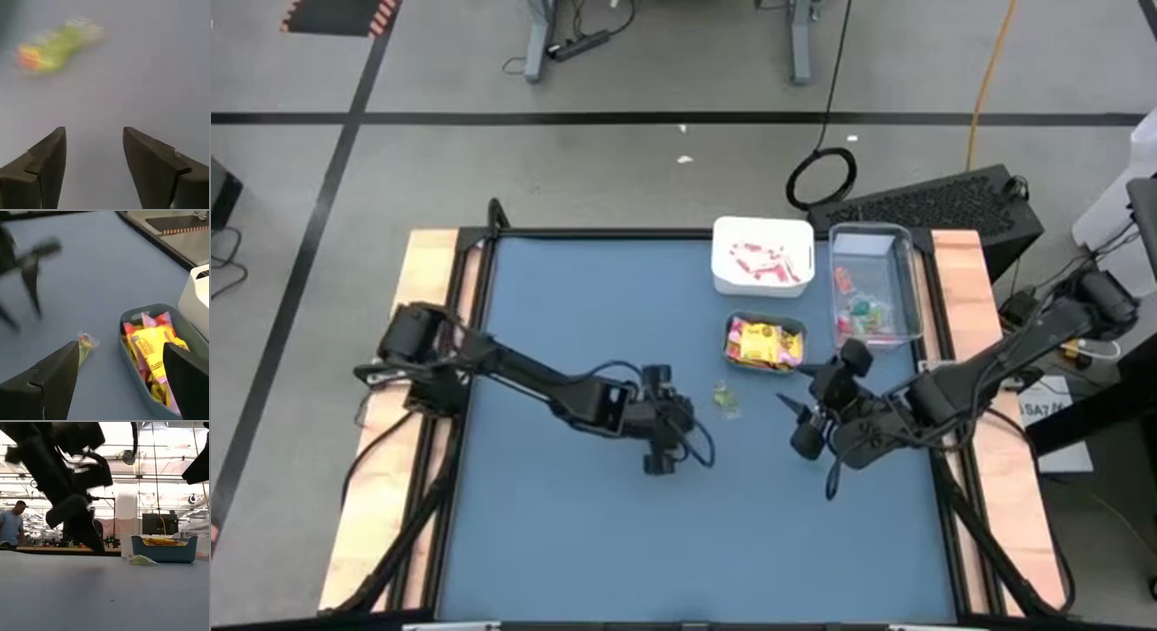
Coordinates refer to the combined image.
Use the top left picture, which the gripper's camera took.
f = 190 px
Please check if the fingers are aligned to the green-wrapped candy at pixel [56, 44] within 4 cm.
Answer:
no
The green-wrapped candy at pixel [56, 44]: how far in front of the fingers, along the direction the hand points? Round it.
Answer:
approximately 7 cm
